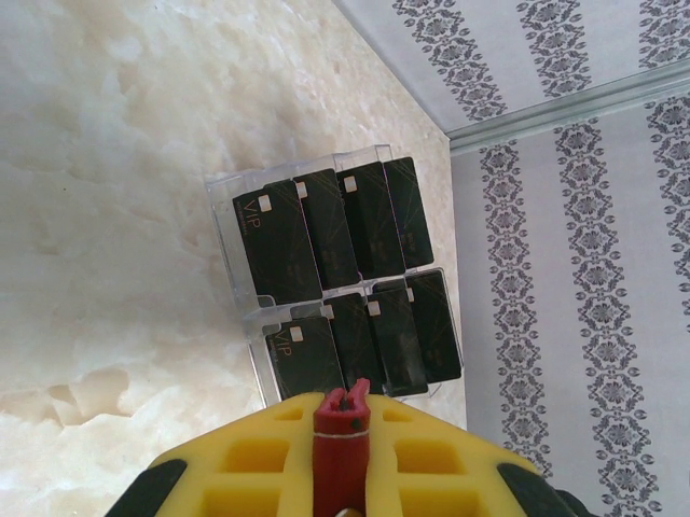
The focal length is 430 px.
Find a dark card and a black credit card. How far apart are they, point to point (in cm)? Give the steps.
Dark card: pixel (356, 349), depth: about 31.7 cm
Black credit card: pixel (270, 212), depth: about 30.2 cm
Offset in the image plane: about 11.8 cm
Depth offset = 31.7 - 30.2 = 1.5 cm
Total distance = sqrt(offset in the image plane^2 + depth offset^2) = sqrt(11.8^2 + 1.5^2) = 11.9 cm
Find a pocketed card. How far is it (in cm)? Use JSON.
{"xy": [303, 349], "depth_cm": 31.2}
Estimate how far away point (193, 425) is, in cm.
26.3
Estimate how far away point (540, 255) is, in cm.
72.4
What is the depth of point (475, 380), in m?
0.735
